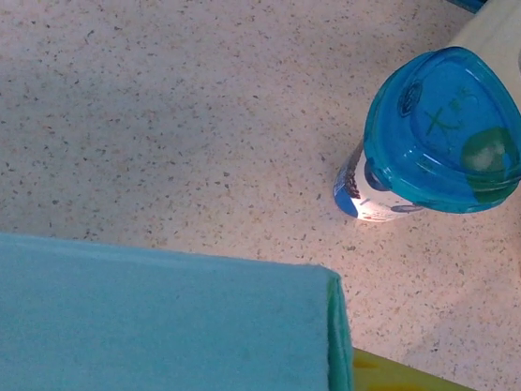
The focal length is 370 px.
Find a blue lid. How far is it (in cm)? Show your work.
Position in the image: (447, 138)
Edge pixels: (388, 78), (506, 196)
Size in the image = sqrt((506 - 388)^2 + (196 - 78)^2) = 167 px
Real size: about 9.4 cm
Depth = focal length * real size / size in the image = 370 * 9.4 / 167 = 20.8 cm
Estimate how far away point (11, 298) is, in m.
0.062
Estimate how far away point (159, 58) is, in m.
0.271
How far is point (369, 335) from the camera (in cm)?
27.1
